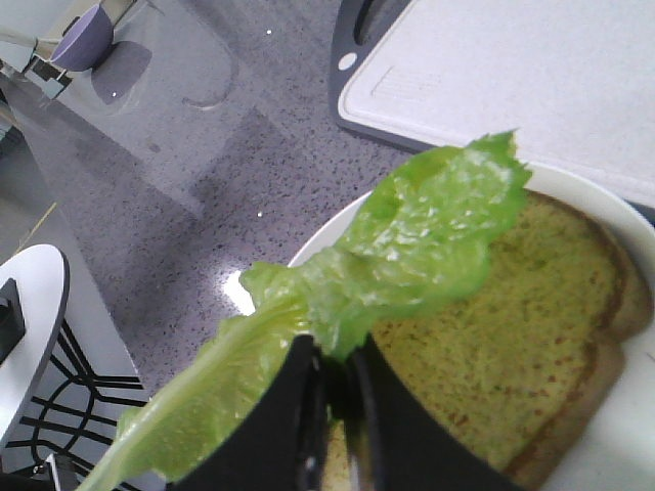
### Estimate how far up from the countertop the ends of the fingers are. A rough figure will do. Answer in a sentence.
I'd estimate 0.09 metres.

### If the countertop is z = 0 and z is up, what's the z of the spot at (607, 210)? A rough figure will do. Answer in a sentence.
It's 0.02 metres up.

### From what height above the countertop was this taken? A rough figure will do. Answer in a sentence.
It's 0.19 metres up.

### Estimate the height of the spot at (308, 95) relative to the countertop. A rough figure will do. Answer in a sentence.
It's 0.00 metres up.

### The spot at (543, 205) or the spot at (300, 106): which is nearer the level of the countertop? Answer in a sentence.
The spot at (300, 106) is lower.

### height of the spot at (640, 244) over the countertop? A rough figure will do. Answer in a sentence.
Its height is 0.02 metres.

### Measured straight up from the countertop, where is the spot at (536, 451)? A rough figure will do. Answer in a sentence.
Its height is 0.02 metres.

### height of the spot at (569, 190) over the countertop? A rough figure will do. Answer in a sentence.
It's 0.02 metres up.

